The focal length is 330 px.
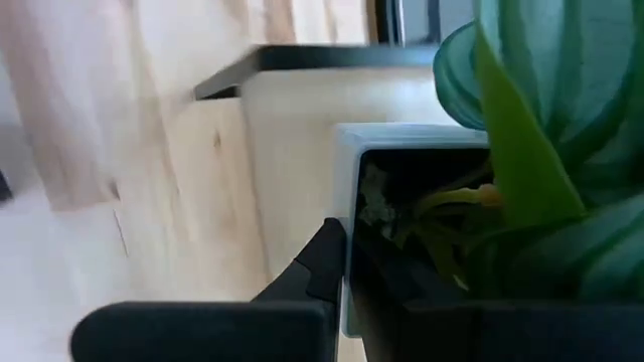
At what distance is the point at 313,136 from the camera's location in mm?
190

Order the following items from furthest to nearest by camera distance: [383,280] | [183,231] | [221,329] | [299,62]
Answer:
[183,231] > [299,62] > [383,280] > [221,329]

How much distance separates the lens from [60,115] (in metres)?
0.25

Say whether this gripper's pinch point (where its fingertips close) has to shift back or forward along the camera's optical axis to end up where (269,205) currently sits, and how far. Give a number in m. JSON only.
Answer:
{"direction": "forward", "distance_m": 0.075}

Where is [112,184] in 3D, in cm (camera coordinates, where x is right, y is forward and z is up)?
(-17.5, 27.2, -0.3)

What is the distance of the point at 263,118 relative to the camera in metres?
0.17

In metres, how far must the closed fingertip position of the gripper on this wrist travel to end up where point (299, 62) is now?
0.08

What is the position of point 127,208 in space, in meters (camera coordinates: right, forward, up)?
(-0.166, 0.279, -0.023)

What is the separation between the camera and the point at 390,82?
210mm

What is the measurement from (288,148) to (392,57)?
0.07m

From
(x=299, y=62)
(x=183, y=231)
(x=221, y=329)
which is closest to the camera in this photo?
(x=221, y=329)

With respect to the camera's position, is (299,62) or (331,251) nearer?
(331,251)

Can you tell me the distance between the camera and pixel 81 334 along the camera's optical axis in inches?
1.36

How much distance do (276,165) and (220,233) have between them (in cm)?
16.6

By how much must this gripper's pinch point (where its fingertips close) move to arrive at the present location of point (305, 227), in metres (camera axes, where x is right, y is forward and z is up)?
(-0.020, 0.087, -0.009)

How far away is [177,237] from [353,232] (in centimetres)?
25.6

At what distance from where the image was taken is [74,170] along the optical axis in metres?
0.26

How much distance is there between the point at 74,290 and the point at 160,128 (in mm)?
151

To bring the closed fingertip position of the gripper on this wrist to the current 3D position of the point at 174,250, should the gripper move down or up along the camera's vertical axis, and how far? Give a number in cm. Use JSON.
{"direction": "down", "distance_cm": 4.6}

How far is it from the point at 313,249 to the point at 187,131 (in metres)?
0.25

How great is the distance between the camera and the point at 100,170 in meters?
0.27

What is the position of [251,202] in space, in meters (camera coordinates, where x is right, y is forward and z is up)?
(-0.071, 0.330, -0.021)

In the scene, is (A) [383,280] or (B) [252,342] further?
(A) [383,280]

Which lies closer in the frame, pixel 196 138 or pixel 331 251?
pixel 331 251

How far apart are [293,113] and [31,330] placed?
0.906ft

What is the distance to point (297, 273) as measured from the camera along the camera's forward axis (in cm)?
6.9

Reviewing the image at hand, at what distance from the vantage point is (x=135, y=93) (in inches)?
10.68
